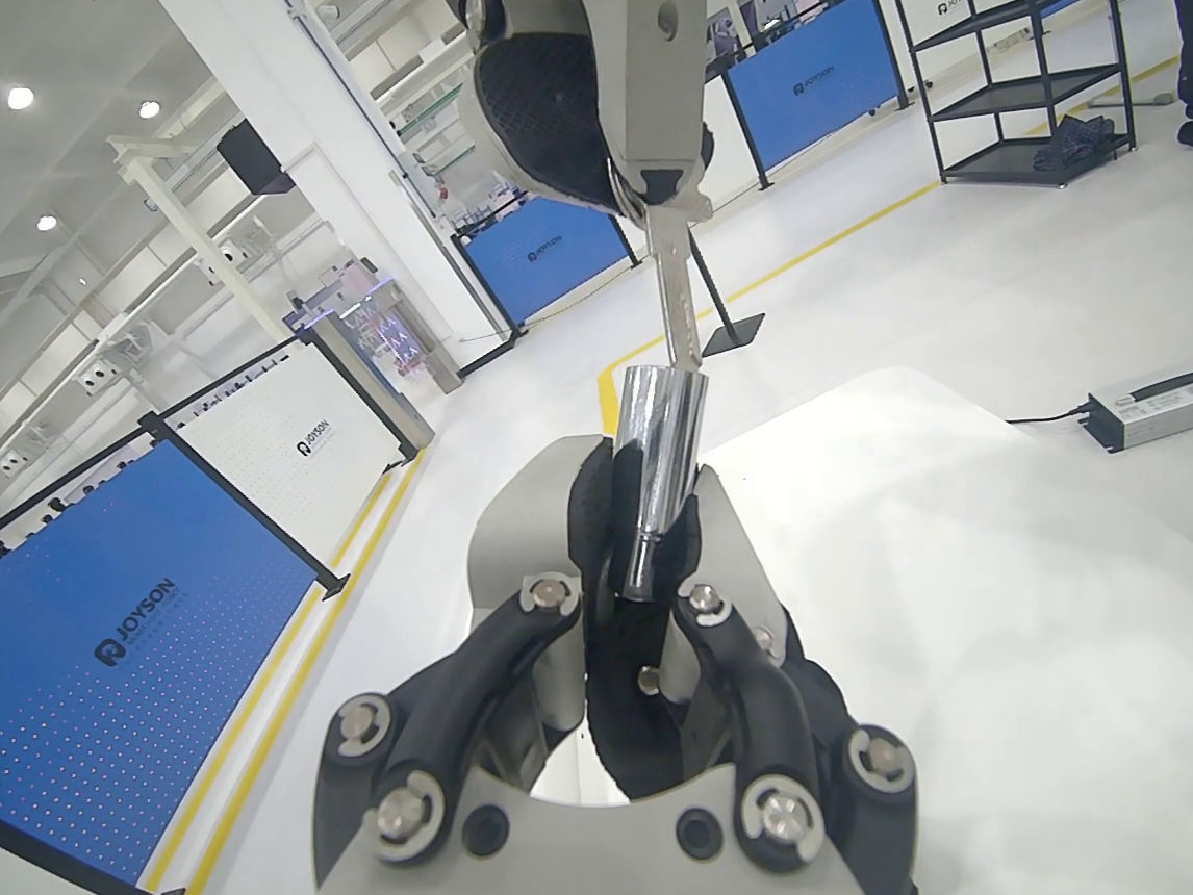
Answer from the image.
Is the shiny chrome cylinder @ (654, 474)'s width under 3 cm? yes
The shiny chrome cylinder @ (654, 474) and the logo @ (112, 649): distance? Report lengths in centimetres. approximately 241.2 cm
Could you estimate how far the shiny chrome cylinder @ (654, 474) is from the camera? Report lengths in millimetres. approximately 109 mm
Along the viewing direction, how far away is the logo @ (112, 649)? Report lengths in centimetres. approximately 166.7 cm
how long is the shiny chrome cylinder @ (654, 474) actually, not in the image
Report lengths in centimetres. approximately 5.1 cm
